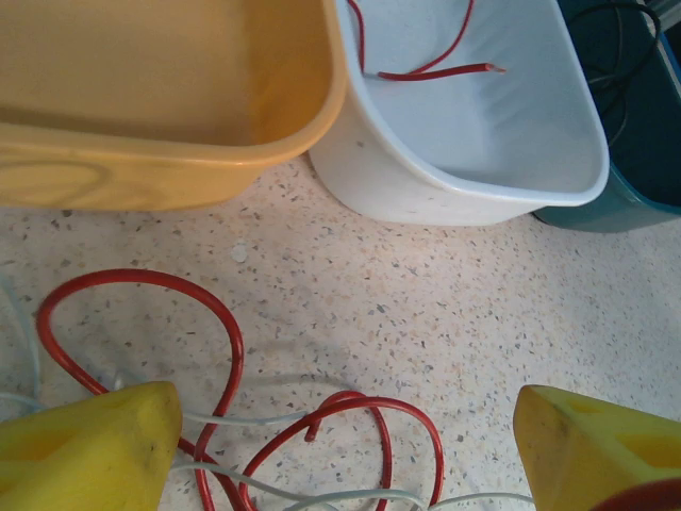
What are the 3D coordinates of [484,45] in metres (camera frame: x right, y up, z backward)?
(0.099, 0.144, -0.283)

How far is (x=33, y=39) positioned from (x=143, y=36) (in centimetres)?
4.1

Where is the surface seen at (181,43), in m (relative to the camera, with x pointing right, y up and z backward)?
(-0.073, 0.097, -0.188)

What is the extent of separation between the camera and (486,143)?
27.4 centimetres

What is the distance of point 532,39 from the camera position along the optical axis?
255 millimetres

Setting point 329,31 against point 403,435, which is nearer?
point 329,31

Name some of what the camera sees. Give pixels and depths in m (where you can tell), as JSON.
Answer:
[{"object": "cables", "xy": [382, 404]}, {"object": "single red strand", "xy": [232, 339]}, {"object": "white bin", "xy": [426, 183], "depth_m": 0.158}]

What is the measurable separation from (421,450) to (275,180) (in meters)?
0.141

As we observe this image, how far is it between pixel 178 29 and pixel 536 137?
20.6 centimetres

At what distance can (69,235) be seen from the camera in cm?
14.5

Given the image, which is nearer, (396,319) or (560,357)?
(396,319)

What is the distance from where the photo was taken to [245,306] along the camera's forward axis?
16.8cm

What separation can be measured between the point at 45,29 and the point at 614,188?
284mm

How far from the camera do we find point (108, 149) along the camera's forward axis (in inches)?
3.77

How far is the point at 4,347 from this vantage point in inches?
4.98

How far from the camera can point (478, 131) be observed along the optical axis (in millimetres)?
276

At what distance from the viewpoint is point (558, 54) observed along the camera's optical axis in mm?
242

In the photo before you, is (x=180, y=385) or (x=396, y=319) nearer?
(x=180, y=385)
